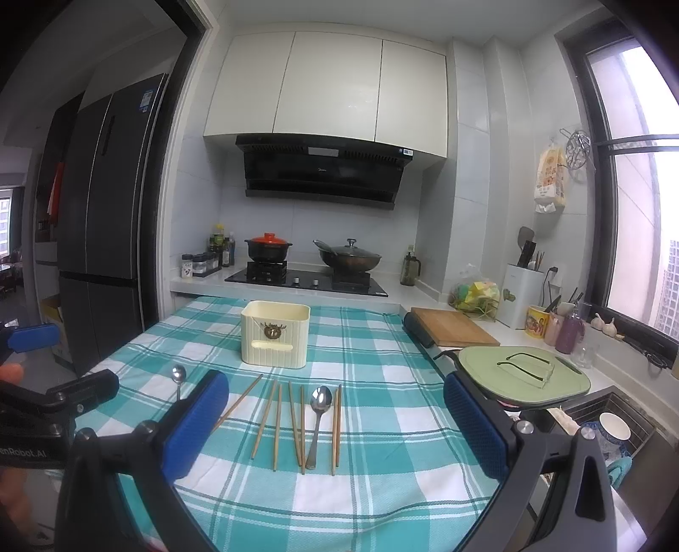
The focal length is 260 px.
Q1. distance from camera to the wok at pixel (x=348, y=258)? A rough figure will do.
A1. The camera is 117 cm from the wok at pixel (x=348, y=258).

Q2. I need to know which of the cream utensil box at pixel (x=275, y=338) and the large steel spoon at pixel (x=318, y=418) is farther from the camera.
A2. The cream utensil box, it's more distant.

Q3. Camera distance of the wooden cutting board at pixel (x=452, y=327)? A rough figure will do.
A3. Approximately 75 cm.

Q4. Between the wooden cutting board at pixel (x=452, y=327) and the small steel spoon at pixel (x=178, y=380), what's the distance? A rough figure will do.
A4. About 75 cm, straight-line.

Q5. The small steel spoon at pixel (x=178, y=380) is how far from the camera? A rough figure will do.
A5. About 45 cm.

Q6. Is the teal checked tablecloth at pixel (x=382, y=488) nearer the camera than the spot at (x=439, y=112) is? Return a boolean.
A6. true

